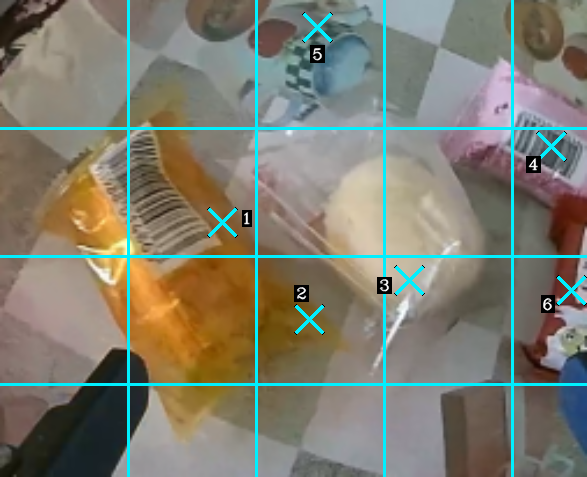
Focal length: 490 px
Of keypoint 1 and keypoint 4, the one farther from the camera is keypoint 4.
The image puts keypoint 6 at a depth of 16.2 centimetres.
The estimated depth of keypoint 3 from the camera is 14.2 centimetres.
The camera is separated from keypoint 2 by 17.5 centimetres.
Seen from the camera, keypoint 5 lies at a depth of 22.6 centimetres.
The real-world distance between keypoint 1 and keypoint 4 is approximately 13.2 centimetres.
